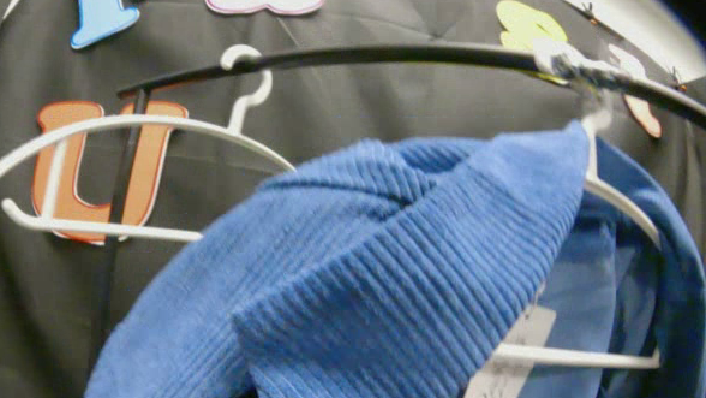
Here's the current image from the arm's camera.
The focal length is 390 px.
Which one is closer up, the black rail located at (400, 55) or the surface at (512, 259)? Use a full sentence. Between the black rail located at (400, 55) and the surface at (512, 259), the lens is nearest to the surface at (512, 259).
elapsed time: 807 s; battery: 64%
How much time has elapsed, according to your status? 807 seconds.
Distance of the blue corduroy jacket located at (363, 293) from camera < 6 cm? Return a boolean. False
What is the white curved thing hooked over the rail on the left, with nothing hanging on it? An empty clothes hanger.
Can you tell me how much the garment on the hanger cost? No, I can't tell what it cost from this picture.
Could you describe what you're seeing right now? I see a blue ribbed corduroy garment on a white hanger and an empty white hanger beside it on a black rail, in front of dark fabric with colourful letter cutouts.
